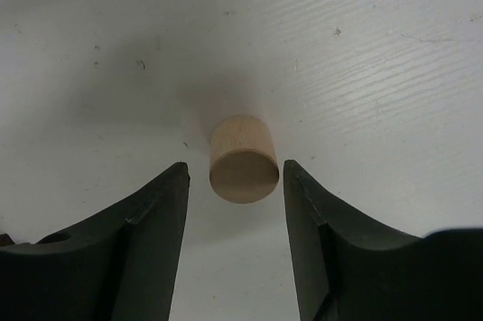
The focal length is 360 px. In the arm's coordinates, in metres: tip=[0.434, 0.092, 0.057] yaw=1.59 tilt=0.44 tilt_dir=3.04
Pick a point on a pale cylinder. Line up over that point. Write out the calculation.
Pale cylinder: pixel (243, 158)
Spot straight below the gripper: (235, 168)
Gap right in the picture ≈ 0.003 m
Gap up in the picture ≈ 0.006 m
Picture right, in the arm's axes = (cos(yaw), sin(yaw)) = (cos(1.59), sin(1.59)) = (-0.019, 1.000)
Picture up, in the arm's axes = (-sin(yaw), cos(yaw)) = (-1.000, -0.019)
Move = gap right * picture right + gap up * picture up = 0.003 * (-0.019, 1.000) + 0.006 * (-1.000, -0.019) = (-0.006, 0.003) m
Target = tip + move = (0.434, 0.092) + (-0.006, 0.003) = (0.428, 0.095) m
Length of the move = sqrt((-0.006)^2 + 0.003^2) = 0.007 m
Lined up to begin with (within 0.02 m)? 0.007 < 0.02, so yes
